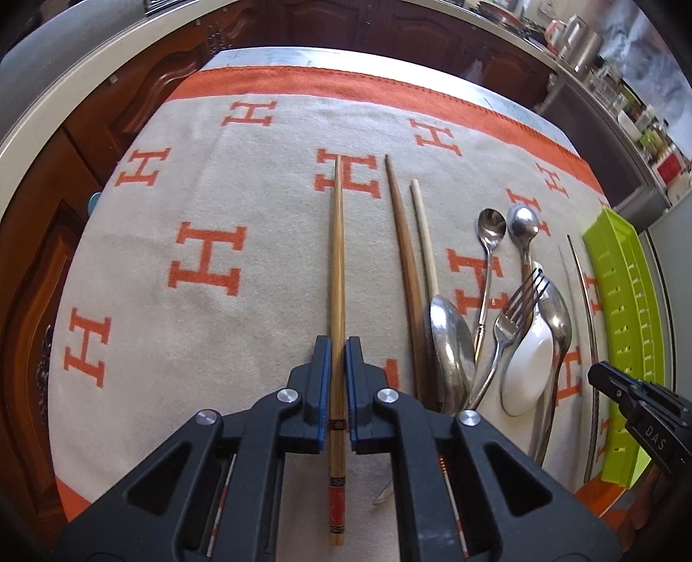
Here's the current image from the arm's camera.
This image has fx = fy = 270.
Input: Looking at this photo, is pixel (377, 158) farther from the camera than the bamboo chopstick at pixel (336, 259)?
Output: Yes.
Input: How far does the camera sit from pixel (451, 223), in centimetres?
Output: About 17.4 cm.
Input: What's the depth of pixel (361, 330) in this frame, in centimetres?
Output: About 13.7 cm.
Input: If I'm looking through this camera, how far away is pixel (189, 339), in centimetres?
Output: About 12.3 cm.
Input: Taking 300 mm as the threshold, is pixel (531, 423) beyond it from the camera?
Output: No.
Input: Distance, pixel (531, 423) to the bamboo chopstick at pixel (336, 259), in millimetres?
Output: About 172 mm.
